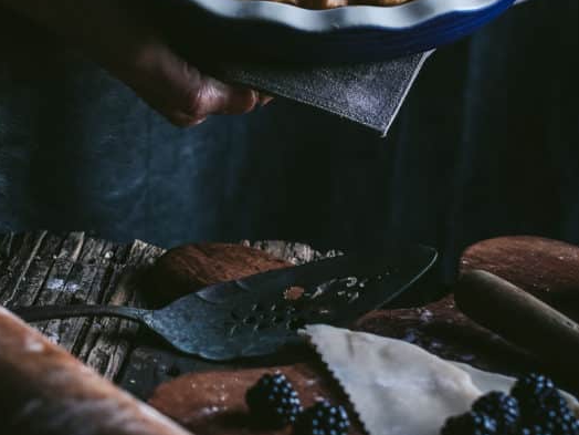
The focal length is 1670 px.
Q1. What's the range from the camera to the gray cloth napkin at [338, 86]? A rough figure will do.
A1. Approx. 839 mm

